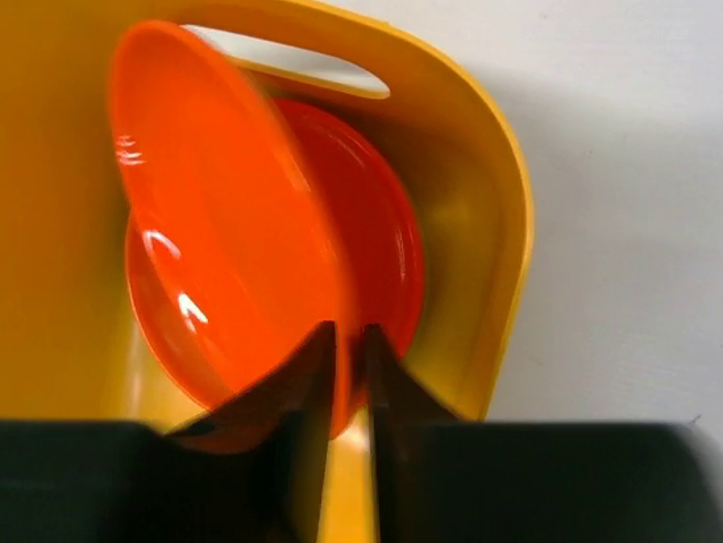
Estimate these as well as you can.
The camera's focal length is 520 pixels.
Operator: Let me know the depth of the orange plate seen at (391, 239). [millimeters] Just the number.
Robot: 203
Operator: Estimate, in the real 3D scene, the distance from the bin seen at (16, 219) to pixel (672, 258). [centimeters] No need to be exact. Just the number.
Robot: 27
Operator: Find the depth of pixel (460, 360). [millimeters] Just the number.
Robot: 241
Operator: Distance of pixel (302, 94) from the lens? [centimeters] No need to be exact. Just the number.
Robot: 21
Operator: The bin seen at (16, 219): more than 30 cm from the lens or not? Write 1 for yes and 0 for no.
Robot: 0
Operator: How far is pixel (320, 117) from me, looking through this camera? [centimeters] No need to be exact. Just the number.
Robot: 21
